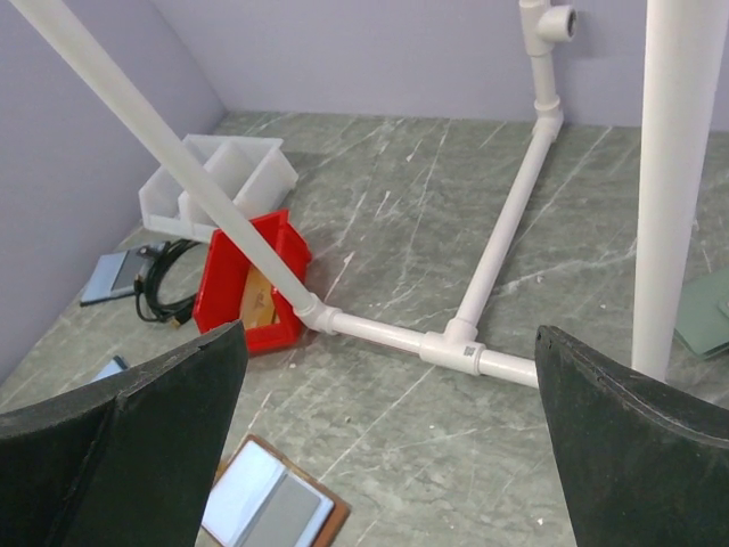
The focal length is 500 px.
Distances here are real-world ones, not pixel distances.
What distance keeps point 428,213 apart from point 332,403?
284 mm

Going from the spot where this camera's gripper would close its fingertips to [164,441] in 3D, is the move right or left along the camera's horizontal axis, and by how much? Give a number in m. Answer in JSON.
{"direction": "left", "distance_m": 0.048}

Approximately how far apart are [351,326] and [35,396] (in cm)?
54.4

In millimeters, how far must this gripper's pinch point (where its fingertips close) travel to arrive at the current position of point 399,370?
420

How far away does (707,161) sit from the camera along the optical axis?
1.783 feet

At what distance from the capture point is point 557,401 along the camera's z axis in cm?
12.3

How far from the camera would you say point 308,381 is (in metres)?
0.602

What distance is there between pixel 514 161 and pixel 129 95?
18.71 inches

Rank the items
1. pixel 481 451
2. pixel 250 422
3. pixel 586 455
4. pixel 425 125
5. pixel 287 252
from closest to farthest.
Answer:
pixel 586 455, pixel 481 451, pixel 250 422, pixel 287 252, pixel 425 125

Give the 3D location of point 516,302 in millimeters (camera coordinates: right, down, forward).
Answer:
(172, 33, 545)

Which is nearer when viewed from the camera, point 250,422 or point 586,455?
point 586,455

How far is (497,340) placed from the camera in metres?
0.530

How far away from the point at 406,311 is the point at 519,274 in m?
0.143

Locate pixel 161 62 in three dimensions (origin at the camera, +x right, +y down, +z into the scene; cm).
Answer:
(-38.7, -40.5, 97.6)

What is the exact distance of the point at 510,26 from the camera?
59.2 cm

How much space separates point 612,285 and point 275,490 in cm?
41.9

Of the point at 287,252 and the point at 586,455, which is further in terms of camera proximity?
the point at 287,252

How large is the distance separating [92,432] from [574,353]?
96 millimetres

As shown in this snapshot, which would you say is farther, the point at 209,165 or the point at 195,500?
the point at 209,165

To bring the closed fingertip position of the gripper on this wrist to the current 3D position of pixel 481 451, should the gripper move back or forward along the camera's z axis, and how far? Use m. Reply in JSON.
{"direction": "forward", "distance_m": 0.321}

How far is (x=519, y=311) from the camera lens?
537 mm

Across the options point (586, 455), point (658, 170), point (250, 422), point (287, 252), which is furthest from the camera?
point (287, 252)

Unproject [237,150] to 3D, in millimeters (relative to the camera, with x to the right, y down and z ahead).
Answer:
(-210, -205, 845)

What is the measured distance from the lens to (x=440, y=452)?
1.599ft

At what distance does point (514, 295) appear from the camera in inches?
21.69

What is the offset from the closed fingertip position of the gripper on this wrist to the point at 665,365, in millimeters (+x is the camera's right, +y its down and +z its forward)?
(212, 49, 191)

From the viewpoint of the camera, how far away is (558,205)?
594mm
